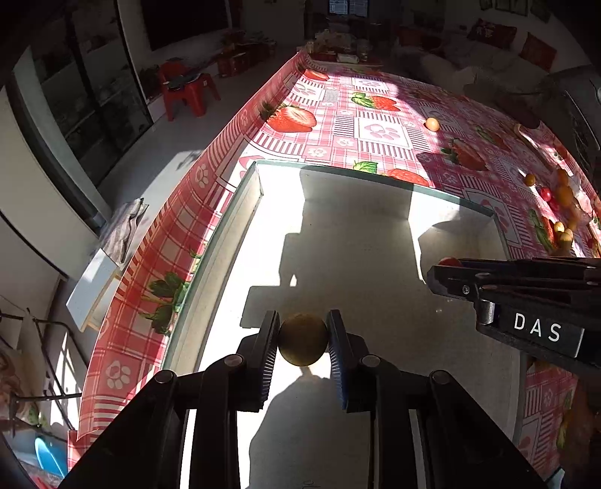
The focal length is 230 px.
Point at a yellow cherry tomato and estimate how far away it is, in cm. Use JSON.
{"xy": [302, 340], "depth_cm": 10.5}
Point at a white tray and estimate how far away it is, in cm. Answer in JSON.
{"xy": [240, 211], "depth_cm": 15.8}
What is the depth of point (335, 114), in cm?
28.1
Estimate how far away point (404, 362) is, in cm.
12.0
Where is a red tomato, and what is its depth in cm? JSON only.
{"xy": [450, 261], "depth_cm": 12.9}
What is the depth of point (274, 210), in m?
0.181
